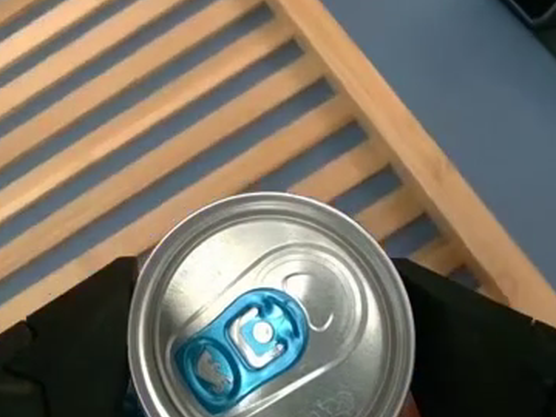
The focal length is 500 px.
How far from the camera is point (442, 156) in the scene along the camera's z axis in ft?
0.752

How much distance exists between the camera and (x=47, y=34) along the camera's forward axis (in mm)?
271

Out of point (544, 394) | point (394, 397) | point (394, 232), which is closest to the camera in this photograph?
point (544, 394)

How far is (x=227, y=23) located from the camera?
0.883ft

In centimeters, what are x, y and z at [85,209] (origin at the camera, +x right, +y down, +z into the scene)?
(-9.8, 0.0, 24.5)

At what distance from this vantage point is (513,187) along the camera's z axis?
0.244 meters

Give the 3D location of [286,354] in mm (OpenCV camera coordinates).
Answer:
(1, 27, 94)

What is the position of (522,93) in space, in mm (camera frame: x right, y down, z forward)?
(117, -56, 256)

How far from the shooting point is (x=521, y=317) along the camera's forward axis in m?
0.080

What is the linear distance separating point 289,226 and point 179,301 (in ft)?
0.086

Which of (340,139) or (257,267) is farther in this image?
(340,139)

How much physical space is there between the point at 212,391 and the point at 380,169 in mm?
172

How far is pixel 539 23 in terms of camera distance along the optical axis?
0.255 m

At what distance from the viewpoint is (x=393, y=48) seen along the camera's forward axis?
0.266 metres

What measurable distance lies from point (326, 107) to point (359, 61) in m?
0.027

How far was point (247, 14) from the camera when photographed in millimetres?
272

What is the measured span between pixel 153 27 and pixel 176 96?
5.0cm

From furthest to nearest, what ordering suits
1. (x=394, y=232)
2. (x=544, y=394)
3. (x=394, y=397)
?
(x=394, y=232)
(x=394, y=397)
(x=544, y=394)

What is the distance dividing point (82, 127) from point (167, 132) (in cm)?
4.8

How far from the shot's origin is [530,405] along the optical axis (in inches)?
2.67

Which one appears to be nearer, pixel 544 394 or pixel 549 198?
pixel 544 394

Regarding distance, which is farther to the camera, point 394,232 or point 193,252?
point 394,232

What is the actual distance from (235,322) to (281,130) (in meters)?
0.166
